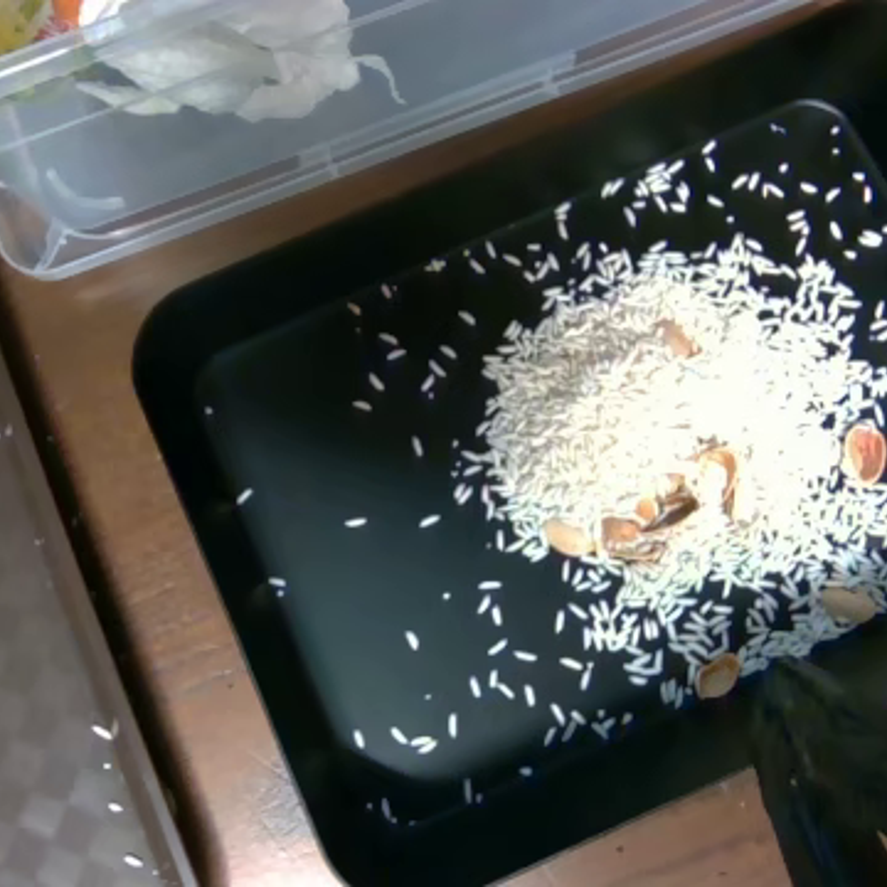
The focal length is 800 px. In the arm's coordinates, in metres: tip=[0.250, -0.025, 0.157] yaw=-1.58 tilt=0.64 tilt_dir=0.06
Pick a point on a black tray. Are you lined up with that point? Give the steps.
Black tray: pixel (868, 60)
Spot straight below the gripper: (373, 657)
Gap right in the picture ≈ 0.164 m
Gap up in the picture ≈ 0.193 m
Picture right, in the arm's axes = (cos(yaw), sin(yaw)) = (cos(-1.58), sin(-1.58)) = (-0.009, -1.000)
Picture up, in the arm's axes = (-sin(yaw), cos(yaw)) = (1.000, -0.009)
Move = gap right × picture right + gap up × picture up = 0.164 × (-0.009, -1.000) + 0.193 × (1.000, -0.009) = (0.192, -0.166) m
Target = tip + move = (0.250, -0.025) + (0.192, -0.166) = (0.442, -0.191) m
Distance to move = √(0.192² + (-0.166)²) = 0.254 m
Lined up (within 0.02 m)? 0.254 ≥ 0.02, so no
